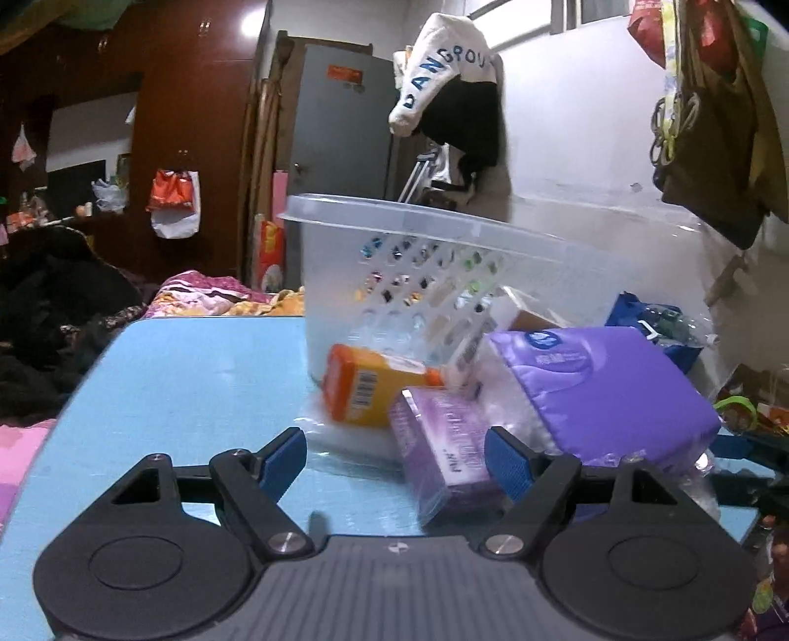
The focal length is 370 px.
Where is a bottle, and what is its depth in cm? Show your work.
Pixel: (363, 381)
Edge pixels: (373, 426), (389, 355)
Size in the image = √((389 − 373)² + (426 − 355)²) = 73 px
Actual size ≈ 4.1 cm
Depth = focal length × actual size / size in the image = 370 × 4.1 / 73 = 20.8 cm
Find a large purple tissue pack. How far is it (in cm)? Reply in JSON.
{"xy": [595, 395], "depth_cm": 14.5}
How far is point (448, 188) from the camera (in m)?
1.448
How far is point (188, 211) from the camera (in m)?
1.889
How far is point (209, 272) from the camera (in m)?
2.142
